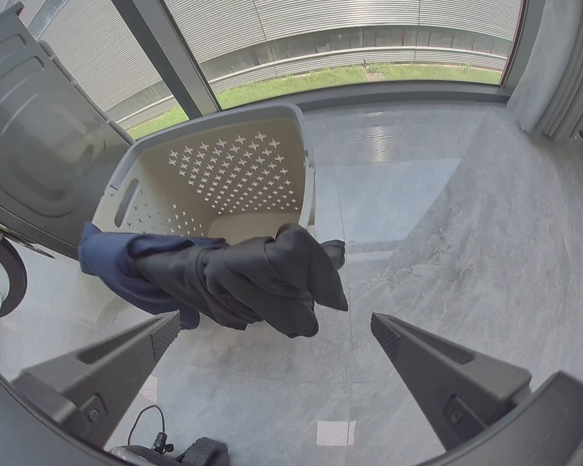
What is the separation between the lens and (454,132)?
60.8 centimetres

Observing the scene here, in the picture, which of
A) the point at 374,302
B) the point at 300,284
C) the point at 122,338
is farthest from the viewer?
the point at 374,302

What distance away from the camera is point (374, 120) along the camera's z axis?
693mm

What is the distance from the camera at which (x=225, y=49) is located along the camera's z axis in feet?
1.851

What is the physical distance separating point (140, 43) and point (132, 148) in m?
0.447

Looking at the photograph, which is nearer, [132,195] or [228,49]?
[132,195]

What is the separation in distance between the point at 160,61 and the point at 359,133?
0.744m

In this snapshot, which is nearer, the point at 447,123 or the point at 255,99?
the point at 447,123

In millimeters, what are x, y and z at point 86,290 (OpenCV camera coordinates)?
(-888, 282, 639)

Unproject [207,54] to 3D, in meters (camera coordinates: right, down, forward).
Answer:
(-0.308, -0.682, 0.570)

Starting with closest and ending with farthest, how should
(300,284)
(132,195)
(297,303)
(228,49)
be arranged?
(300,284) → (297,303) → (132,195) → (228,49)

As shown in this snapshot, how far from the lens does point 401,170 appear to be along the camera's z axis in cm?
59.2

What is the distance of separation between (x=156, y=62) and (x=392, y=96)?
90.3cm

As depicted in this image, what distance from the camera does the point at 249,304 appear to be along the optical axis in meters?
0.228

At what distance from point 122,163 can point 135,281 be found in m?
0.245

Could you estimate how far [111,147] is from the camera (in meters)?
0.420

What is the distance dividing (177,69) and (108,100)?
0.528m

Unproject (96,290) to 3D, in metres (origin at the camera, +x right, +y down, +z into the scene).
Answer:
(-0.802, 0.265, 0.630)

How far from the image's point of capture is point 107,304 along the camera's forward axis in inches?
23.38

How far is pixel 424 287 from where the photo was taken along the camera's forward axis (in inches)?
18.05

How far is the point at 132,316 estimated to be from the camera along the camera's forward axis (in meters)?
0.559

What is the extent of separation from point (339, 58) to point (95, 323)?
1425 mm

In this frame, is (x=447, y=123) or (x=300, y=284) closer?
(x=300, y=284)
